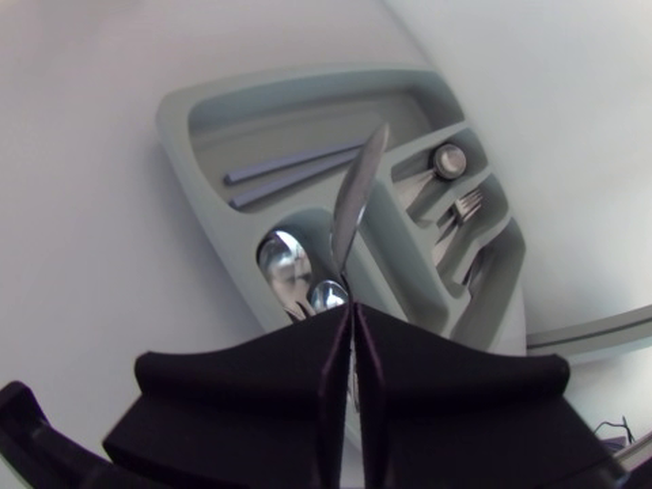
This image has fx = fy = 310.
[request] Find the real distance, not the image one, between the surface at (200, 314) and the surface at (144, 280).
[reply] 35 millimetres.
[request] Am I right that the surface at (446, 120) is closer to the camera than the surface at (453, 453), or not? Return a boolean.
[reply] False
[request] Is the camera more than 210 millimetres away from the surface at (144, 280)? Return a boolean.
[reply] False
